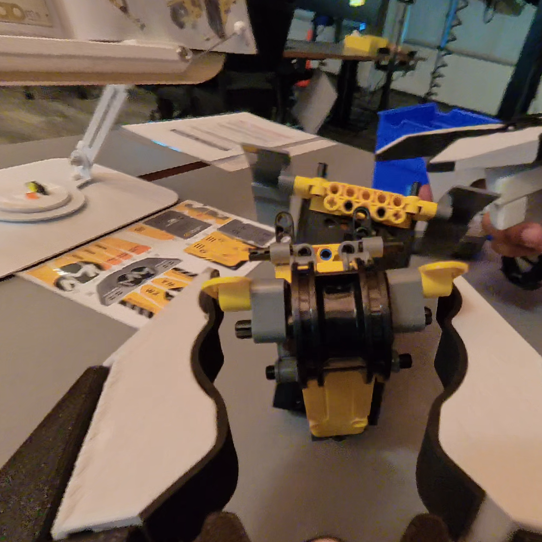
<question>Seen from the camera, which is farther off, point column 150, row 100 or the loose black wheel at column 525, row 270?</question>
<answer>point column 150, row 100</answer>
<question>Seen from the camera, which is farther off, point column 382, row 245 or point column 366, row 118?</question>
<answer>point column 366, row 118</answer>
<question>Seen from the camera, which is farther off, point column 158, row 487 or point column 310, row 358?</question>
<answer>point column 310, row 358</answer>
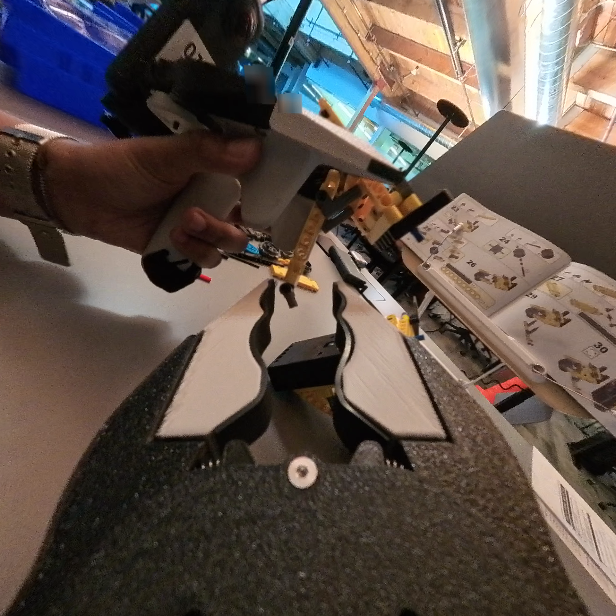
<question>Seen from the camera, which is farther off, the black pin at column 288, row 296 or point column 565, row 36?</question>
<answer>point column 565, row 36</answer>
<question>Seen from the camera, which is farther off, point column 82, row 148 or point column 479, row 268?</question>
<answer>point column 479, row 268</answer>
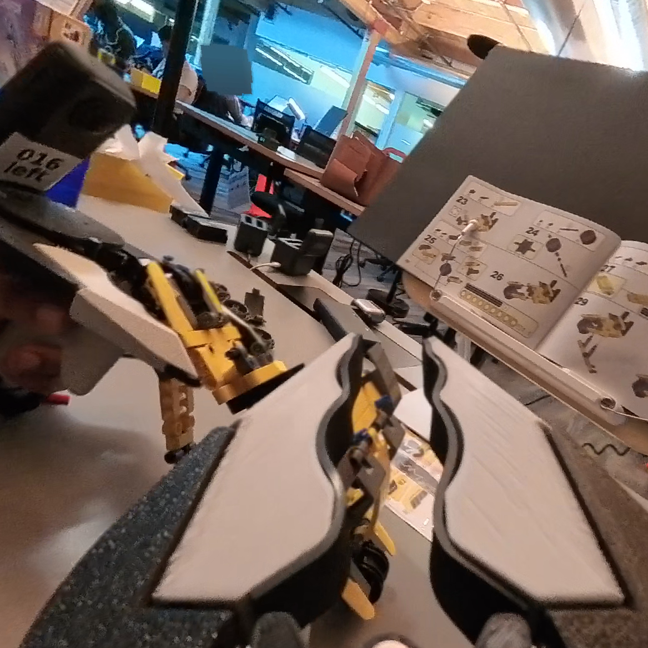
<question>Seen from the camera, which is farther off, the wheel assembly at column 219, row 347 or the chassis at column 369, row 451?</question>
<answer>wheel assembly</answer>
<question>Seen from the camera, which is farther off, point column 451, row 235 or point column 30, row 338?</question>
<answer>point column 451, row 235</answer>
